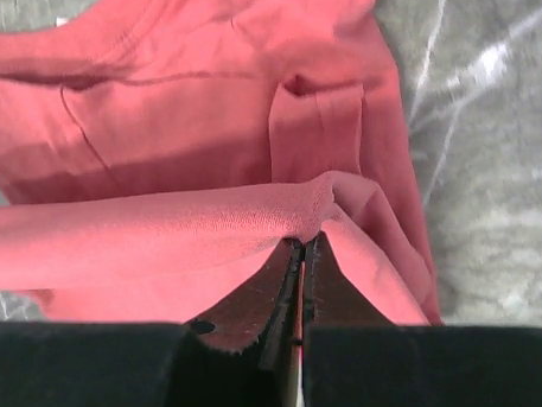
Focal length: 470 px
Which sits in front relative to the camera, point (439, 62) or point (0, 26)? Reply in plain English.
The closer one is point (439, 62).
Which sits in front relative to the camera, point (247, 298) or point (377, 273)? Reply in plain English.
The closer one is point (247, 298).
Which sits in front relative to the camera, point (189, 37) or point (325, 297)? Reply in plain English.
The closer one is point (325, 297).
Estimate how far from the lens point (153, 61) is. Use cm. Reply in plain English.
It's 23.5 centimetres away.
